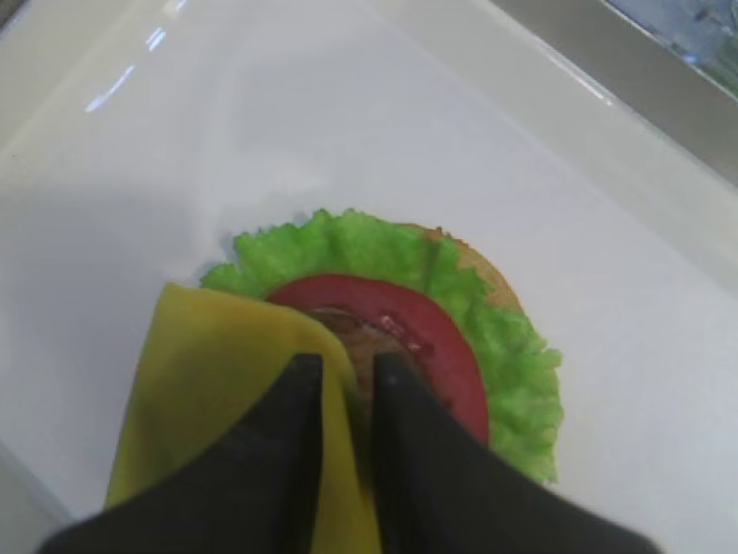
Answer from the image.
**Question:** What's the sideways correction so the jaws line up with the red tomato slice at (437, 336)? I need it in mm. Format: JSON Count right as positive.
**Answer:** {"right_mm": 25}

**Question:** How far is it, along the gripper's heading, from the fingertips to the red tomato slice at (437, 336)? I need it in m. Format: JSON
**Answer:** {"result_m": 0.044}

